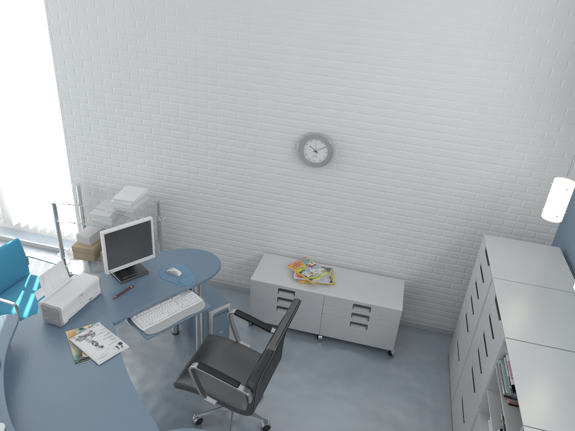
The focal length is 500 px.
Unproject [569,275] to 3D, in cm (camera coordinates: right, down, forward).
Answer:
(182, 39, 322)

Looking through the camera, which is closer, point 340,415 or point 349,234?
point 340,415

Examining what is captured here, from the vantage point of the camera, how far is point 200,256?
12.5ft

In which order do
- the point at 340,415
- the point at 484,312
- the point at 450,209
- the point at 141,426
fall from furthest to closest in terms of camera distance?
the point at 450,209 → the point at 340,415 → the point at 484,312 → the point at 141,426

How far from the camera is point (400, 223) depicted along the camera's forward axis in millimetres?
4035

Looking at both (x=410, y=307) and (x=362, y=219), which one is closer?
(x=362, y=219)

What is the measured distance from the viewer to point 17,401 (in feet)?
8.30

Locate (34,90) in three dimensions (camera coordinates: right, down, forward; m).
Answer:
(-2.23, -1.10, 4.39)

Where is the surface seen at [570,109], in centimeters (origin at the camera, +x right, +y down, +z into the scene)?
(191, -71, 336)

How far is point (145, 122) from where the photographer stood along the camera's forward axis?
418 centimetres

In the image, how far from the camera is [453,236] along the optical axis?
3.97m

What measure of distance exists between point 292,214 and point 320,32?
1483mm

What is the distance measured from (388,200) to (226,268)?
1673 millimetres

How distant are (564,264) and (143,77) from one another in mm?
3403

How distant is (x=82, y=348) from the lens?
2869 mm

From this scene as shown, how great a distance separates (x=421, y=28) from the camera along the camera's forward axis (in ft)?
11.0

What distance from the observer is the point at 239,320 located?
4.34 meters

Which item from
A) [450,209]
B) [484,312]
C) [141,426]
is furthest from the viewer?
[450,209]

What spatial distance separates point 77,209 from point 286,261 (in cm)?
195

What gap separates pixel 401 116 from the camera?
3.65 meters

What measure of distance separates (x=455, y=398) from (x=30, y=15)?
4.45 metres

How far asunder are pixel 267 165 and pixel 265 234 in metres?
0.66

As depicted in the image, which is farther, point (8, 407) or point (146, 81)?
point (146, 81)
